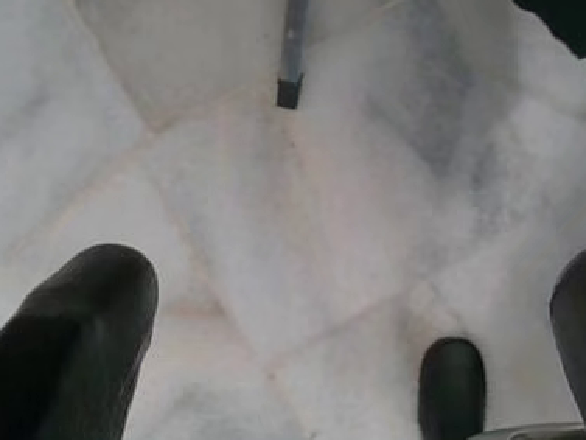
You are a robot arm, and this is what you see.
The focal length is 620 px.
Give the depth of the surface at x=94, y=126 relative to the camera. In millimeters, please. 661 mm.
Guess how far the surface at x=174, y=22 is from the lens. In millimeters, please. 662 mm.
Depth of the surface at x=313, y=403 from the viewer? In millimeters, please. 641 mm.
